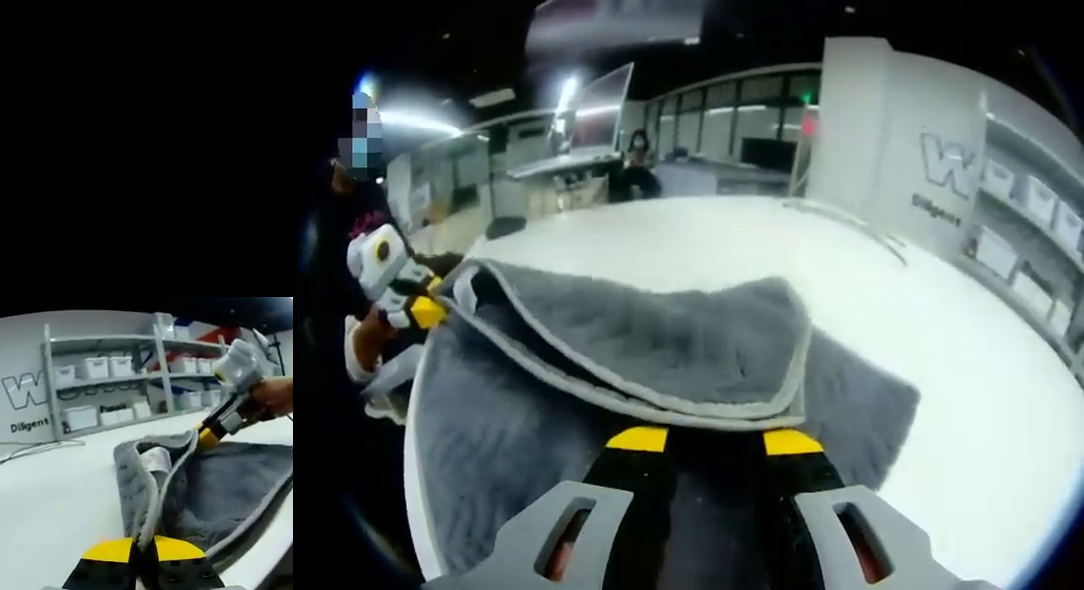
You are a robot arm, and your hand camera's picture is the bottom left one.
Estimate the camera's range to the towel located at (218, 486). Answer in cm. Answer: approximately 21.5 cm
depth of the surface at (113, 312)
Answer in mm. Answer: approximately 3007 mm
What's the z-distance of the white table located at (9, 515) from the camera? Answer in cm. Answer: approximately 23.5 cm
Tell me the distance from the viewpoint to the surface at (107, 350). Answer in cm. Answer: approximately 286.8 cm
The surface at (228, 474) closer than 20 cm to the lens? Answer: no
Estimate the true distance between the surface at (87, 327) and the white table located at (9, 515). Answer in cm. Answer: approximately 325.9 cm
